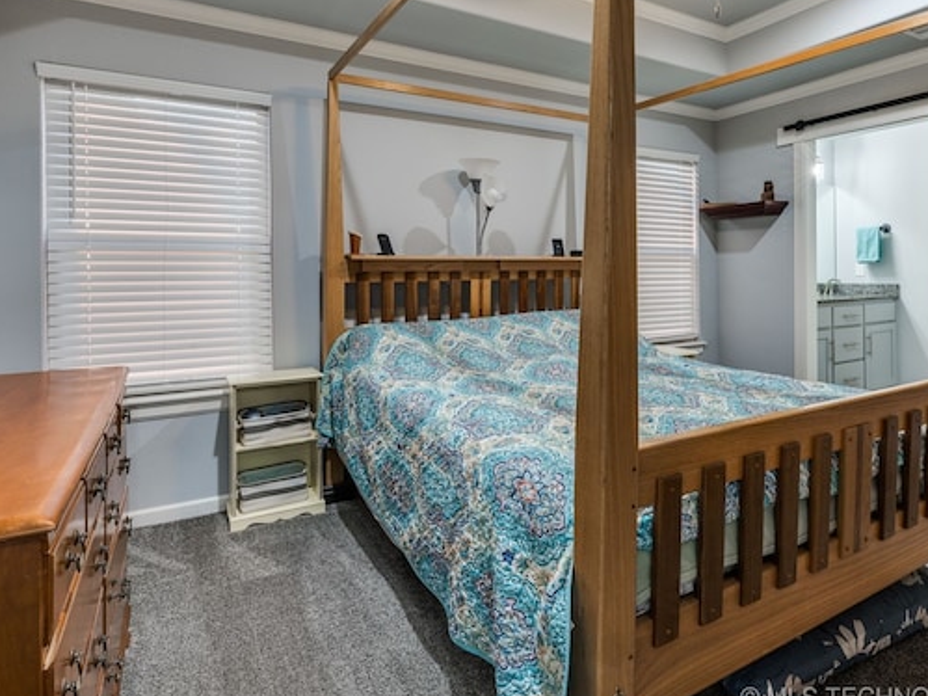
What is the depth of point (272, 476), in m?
2.68
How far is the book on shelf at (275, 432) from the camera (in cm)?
264.2
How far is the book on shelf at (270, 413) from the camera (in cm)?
266.4
